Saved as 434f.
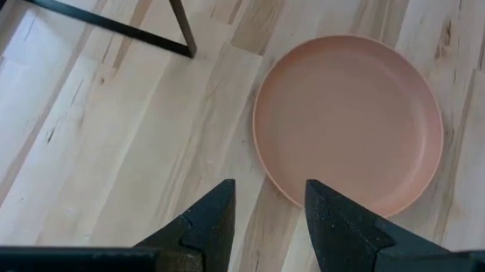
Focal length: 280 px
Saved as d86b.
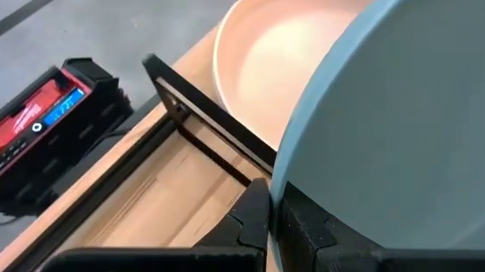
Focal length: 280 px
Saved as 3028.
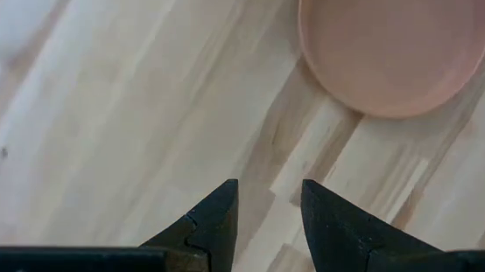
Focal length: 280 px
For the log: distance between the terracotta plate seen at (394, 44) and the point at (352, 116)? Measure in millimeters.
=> approximately 86 millimetres
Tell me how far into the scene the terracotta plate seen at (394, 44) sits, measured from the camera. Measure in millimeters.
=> approximately 289 millimetres
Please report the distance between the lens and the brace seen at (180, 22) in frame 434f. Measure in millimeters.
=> approximately 230 millimetres
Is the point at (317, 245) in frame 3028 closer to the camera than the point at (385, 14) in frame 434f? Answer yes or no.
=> yes
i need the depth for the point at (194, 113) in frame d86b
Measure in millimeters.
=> approximately 250 millimetres
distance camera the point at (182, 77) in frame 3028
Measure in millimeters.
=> approximately 287 millimetres
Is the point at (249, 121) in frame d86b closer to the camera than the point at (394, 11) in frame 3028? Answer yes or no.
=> yes
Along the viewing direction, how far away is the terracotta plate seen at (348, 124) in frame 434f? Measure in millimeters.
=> approximately 292 millimetres
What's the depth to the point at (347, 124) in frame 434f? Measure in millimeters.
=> approximately 292 millimetres
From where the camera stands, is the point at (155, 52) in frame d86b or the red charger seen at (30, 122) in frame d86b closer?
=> the red charger seen at (30, 122) in frame d86b
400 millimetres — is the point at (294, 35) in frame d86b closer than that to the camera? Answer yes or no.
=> yes
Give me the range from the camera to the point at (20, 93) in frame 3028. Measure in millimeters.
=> approximately 285 millimetres
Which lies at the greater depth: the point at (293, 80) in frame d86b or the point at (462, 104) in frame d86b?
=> the point at (293, 80) in frame d86b
